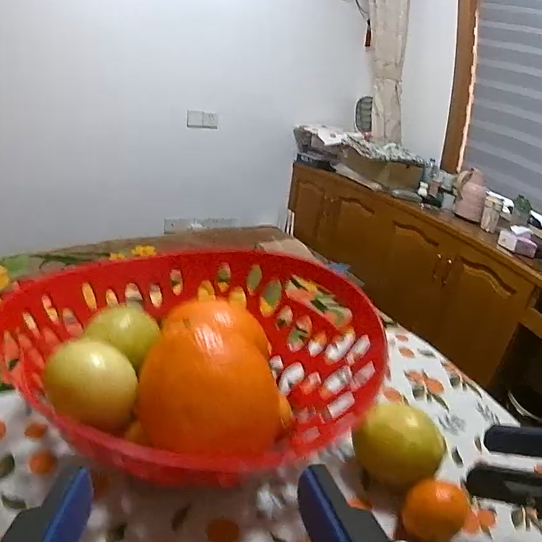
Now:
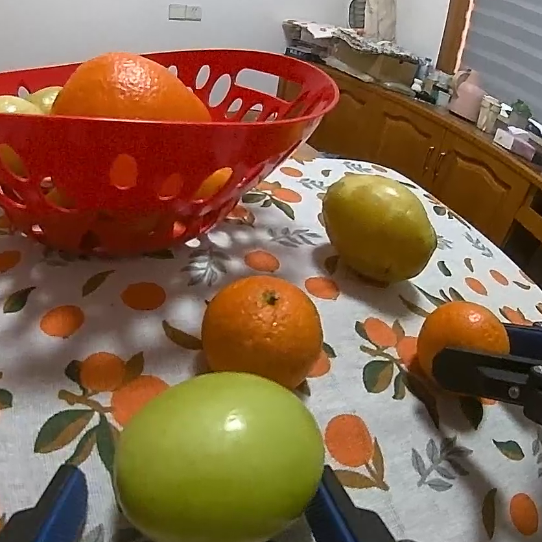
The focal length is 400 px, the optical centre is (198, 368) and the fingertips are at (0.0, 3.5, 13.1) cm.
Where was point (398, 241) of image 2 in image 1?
[413, 466]
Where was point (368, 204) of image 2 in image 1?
[388, 440]
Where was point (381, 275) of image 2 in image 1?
[404, 486]
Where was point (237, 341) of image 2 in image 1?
out of view
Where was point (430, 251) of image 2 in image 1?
[442, 456]
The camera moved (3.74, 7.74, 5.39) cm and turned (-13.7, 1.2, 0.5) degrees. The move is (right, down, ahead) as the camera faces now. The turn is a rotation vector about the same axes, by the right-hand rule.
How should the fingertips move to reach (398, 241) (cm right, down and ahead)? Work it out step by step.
Same point in image 1: (413, 466)
Lens distortion: too large to triangulate
Depth ≈ 18.2 cm
Right of the camera ≈ 10.4 cm
Down from the camera ≈ -6.6 cm
From the fingertips = (right, down, depth) - fingertips = (10.4, -6.6, 18.2) - (0.0, 3.5, 13.1) = (10.4, -10.1, 5.1) cm
Between the fingers? no
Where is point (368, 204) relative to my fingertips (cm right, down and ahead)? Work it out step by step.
Same point in image 1: (388, 440)
Lens distortion: too large to triangulate
Depth ≈ 18.3 cm
Right of the camera ≈ 8.9 cm
Down from the camera ≈ -8.6 cm
From the fingertips = (right, down, depth) - fingertips = (8.9, -8.6, 18.3) - (0.0, 3.5, 13.1) = (8.9, -12.1, 5.2) cm
Between the fingers? no
